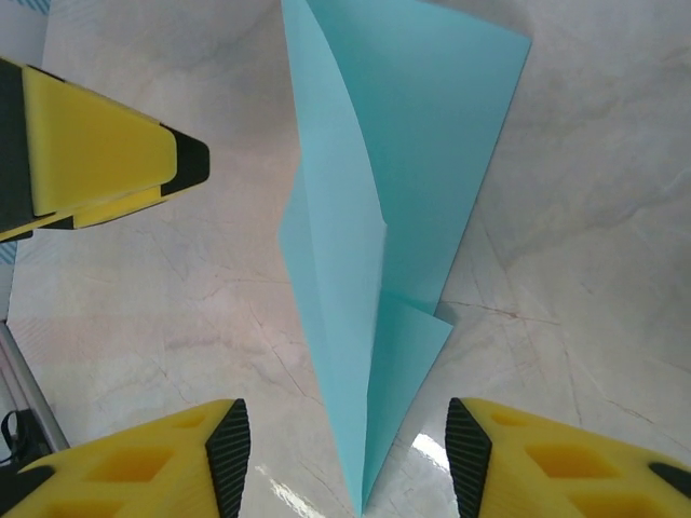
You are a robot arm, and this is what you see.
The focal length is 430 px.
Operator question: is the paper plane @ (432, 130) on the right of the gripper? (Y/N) Y
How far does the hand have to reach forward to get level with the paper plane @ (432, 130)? Roughly 99 mm
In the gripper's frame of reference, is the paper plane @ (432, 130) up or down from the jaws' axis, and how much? Up by 46 mm
